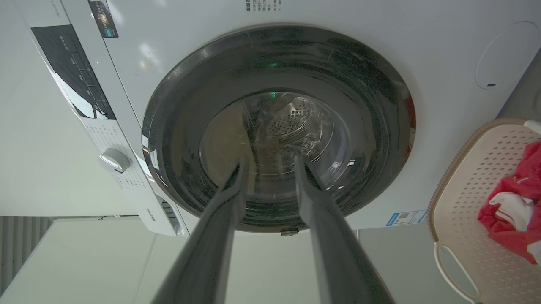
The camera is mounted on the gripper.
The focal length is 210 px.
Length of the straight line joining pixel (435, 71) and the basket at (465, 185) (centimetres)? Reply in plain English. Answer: approx 25.2 cm
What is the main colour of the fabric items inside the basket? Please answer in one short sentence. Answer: The fabric items are mainly red.
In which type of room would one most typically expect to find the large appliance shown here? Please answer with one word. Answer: Laundry
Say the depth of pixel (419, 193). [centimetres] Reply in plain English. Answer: The camera is 55.0 cm from pixel (419, 193).
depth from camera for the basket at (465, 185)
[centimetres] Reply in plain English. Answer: About 41.8 cm.
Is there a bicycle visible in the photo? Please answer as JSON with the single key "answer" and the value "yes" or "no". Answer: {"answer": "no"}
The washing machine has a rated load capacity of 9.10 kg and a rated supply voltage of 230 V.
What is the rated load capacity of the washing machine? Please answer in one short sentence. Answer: The rated load capacity of the washing machine is 9.10 kg.
